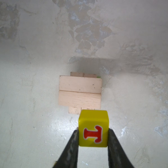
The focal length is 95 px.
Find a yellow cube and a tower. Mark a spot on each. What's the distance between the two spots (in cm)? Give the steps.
Yellow cube: pixel (93, 119), depth ≈ 9.0 cm
Tower: pixel (80, 90), depth ≈ 16.3 cm
Offset across the image ≈ 3.0 cm
Depth offset = 16.3 - 9.0 = 7.3 cm
Straight-line distance = √(offset across the image² + depth offset²) = √(3.0² + 7.3²) = 7.9 cm
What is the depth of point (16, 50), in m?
0.23
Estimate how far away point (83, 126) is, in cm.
8.9
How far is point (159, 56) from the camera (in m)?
0.20
